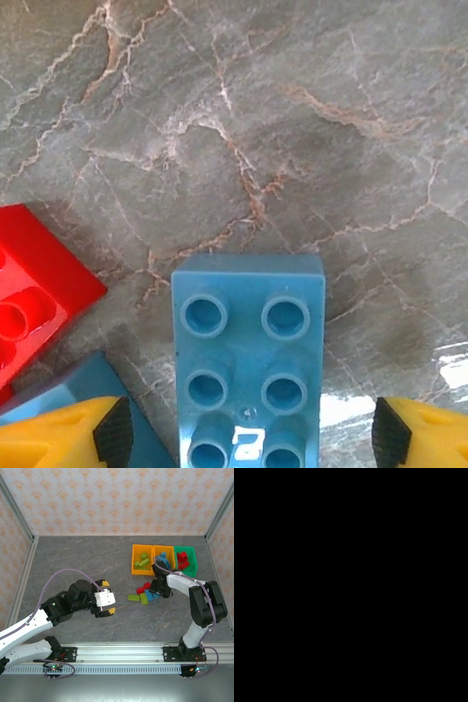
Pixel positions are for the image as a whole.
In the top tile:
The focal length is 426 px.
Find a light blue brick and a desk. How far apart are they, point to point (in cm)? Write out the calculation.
Light blue brick: at (247, 347), depth ≈ 9.1 cm
Desk: at (387, 130), depth ≈ 9.5 cm
Gap in the image plane ≈ 5.7 cm
Depth gap = 9.5 − 9.1 = 0.4 cm
Total distance = √(gap in the image plane² + depth gap²) = √(5.7² + 0.4²) = 5.7 cm
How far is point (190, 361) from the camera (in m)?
0.092
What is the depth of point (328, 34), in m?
0.092
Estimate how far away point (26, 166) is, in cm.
10.6
